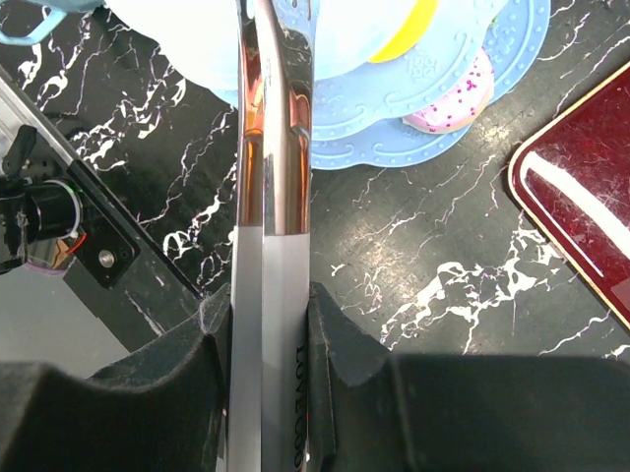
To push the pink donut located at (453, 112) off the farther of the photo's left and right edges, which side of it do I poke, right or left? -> Right.
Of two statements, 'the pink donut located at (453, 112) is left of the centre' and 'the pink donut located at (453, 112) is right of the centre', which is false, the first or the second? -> The first.
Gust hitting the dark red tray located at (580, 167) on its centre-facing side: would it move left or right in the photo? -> Right.
